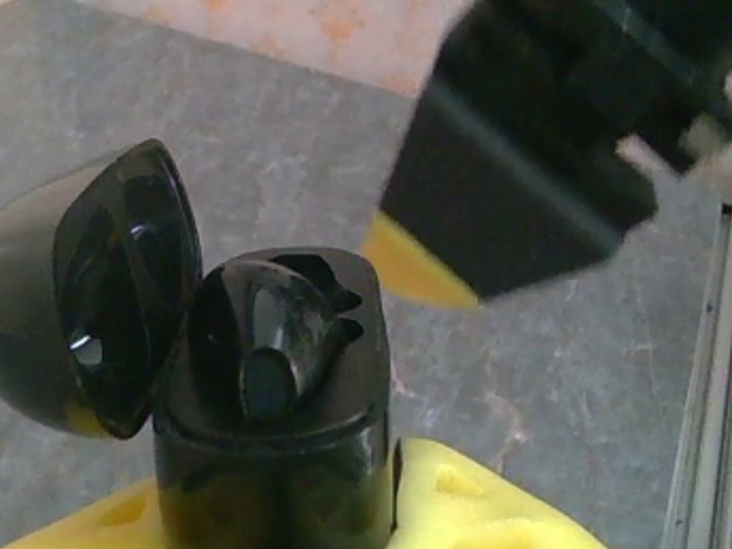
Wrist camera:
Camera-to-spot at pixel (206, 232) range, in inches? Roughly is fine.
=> approx. 22 in
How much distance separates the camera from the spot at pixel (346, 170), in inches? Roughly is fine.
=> approx. 25 in
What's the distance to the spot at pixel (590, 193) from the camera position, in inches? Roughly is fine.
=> approx. 8 in
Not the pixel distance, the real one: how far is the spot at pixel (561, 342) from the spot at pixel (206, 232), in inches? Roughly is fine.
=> approx. 9 in
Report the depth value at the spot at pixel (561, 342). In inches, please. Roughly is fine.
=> approx. 20 in
